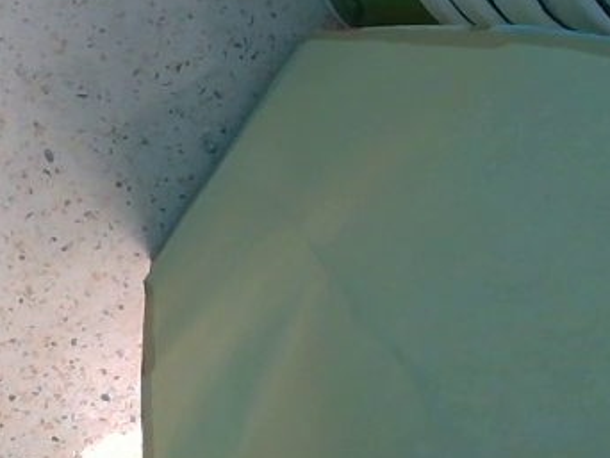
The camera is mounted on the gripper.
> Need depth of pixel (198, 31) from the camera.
~27.5 centimeters
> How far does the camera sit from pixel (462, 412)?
~7.3 centimeters
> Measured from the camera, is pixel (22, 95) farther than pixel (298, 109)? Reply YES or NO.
YES
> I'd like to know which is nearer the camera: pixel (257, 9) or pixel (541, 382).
pixel (541, 382)
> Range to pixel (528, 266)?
~8.5 centimeters
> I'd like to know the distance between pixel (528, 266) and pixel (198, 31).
~21.9 centimeters
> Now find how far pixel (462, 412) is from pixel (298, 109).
~15.1 centimeters
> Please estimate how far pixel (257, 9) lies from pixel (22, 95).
~9.9 centimeters
